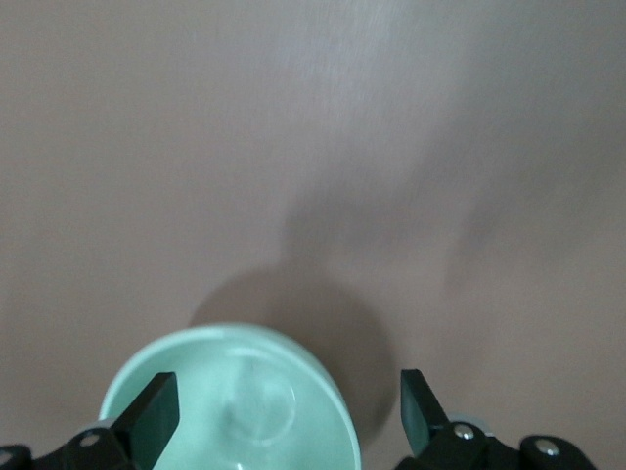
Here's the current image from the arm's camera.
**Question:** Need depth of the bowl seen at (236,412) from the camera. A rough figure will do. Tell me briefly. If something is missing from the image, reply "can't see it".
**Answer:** Looks like 23 centimeters.

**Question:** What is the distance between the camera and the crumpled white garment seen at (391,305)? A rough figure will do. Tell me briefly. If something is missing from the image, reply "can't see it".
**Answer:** can't see it

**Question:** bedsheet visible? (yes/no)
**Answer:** no

